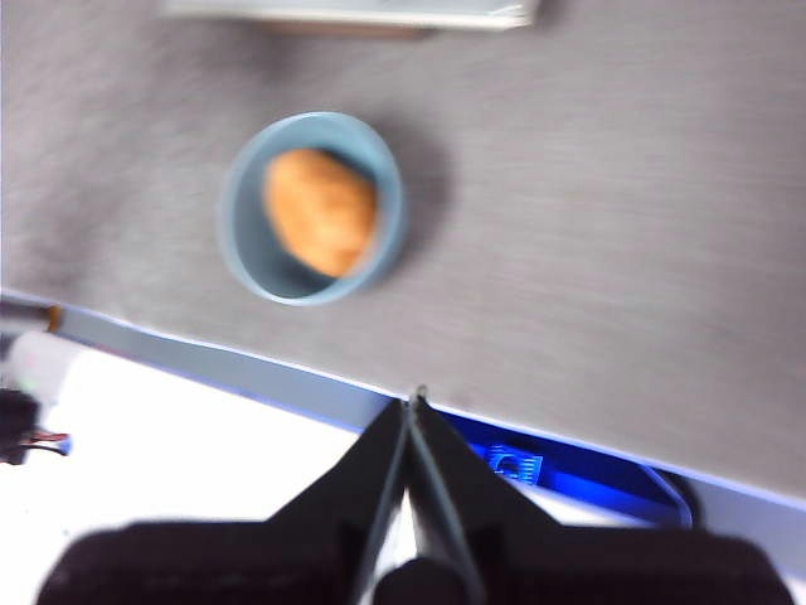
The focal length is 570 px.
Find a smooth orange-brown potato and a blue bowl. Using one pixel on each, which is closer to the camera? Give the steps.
Smooth orange-brown potato: pixel (317, 201), depth: about 33.9 cm
Blue bowl: pixel (256, 255), depth: about 37.5 cm
Comparison: 33.9 < 37.5
Closer: smooth orange-brown potato
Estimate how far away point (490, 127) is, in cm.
36.5
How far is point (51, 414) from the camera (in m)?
0.485
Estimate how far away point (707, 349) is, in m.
0.298
